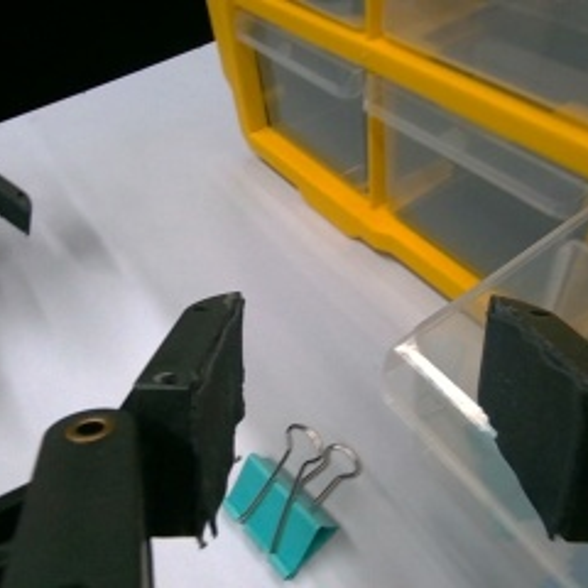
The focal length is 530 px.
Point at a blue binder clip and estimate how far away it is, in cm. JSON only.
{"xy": [290, 525], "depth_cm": 20.1}
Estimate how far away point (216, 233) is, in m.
0.345
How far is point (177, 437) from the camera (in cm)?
7.1
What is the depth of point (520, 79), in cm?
18.5
